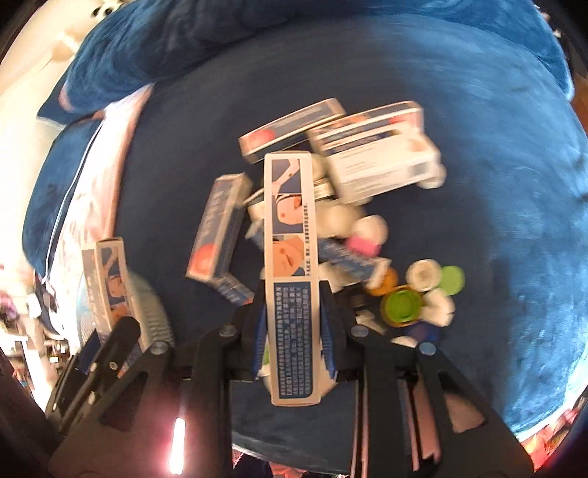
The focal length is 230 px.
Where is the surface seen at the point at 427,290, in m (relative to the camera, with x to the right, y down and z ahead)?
(0.130, 0.053, 0.181)

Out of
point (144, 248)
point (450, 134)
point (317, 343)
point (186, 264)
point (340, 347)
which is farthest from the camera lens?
point (144, 248)

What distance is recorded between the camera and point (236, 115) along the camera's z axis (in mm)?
327

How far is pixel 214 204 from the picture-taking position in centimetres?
26.3

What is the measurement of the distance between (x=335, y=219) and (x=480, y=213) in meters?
0.18

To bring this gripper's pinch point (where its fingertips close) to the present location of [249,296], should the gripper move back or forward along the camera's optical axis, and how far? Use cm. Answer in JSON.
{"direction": "forward", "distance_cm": 10.9}

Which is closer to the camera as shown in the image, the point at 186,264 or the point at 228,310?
the point at 228,310

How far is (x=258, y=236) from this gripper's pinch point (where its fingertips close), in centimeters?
12.2

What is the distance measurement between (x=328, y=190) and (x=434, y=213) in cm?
12.0

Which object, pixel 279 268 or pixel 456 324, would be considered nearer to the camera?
pixel 279 268

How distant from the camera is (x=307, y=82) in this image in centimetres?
30.0

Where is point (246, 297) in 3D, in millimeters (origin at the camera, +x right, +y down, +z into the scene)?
(-48, 69, 239)

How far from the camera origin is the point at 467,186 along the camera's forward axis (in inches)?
7.90

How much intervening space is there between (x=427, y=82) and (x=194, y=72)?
0.51 meters

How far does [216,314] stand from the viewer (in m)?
0.26

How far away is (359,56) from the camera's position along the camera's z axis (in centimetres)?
28.3

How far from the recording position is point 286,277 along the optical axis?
0.330 feet

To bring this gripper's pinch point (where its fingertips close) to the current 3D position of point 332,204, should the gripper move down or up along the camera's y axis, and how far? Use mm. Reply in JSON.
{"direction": "up", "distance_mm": 68}

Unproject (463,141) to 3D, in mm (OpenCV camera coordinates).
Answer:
(224, -121, 210)

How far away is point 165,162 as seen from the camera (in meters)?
0.36

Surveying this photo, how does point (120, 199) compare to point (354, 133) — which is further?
point (120, 199)

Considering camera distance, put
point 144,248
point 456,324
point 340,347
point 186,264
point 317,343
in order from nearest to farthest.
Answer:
1. point 340,347
2. point 317,343
3. point 456,324
4. point 186,264
5. point 144,248

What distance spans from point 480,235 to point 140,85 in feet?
2.67

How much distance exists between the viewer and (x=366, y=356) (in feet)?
0.21

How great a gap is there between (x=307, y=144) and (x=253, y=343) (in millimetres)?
255

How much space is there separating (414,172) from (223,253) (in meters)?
0.22

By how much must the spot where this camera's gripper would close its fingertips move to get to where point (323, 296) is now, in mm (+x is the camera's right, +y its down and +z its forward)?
(14, -8, -30)
